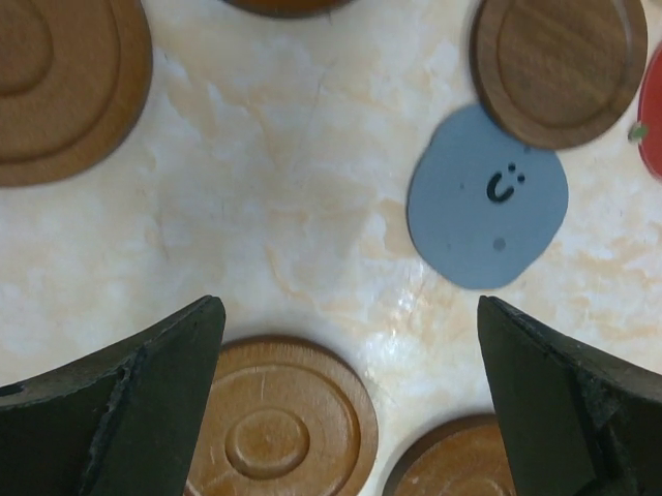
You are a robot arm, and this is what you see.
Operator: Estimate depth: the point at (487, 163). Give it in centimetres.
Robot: 21.1 centimetres
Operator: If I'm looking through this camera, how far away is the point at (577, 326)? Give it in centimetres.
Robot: 23.8 centimetres
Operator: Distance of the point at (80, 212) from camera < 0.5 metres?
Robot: yes
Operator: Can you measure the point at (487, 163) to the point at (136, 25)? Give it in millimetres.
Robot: 161 millimetres
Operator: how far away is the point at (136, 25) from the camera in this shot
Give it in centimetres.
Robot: 17.4 centimetres
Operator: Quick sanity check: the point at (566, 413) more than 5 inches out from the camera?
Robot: no
